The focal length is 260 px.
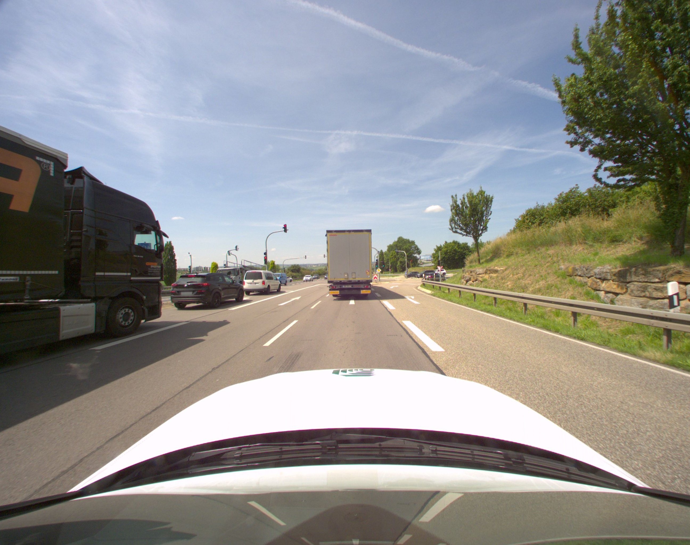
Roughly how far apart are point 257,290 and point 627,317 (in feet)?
60.6

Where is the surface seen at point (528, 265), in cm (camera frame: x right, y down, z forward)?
(938, -26, 1357)

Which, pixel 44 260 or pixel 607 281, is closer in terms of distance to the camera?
pixel 44 260

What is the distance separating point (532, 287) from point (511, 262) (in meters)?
4.29

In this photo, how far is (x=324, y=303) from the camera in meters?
13.4

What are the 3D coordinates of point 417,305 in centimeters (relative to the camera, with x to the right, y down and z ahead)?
(308, 159, 1188)

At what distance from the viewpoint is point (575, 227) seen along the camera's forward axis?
497 inches

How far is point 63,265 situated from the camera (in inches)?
202

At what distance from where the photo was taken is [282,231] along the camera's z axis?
27.5 metres

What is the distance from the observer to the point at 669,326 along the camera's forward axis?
182 inches

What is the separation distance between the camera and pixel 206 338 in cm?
630

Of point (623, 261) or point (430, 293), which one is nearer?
point (623, 261)

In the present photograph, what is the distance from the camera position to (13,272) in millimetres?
4411

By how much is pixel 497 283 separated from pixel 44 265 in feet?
57.1

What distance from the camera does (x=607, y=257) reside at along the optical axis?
905 cm

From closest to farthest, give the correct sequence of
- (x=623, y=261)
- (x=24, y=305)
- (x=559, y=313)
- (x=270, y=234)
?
(x=24, y=305), (x=623, y=261), (x=559, y=313), (x=270, y=234)

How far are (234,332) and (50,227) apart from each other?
4073 millimetres

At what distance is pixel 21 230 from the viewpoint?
454 cm

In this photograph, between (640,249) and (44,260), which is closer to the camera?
(44,260)

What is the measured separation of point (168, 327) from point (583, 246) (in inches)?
656

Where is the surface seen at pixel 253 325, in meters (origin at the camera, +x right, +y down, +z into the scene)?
(-2.93, 1.64, 7.85)

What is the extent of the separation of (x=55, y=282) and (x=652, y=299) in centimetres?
1373

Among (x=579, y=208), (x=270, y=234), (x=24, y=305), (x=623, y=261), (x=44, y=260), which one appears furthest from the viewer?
(x=270, y=234)
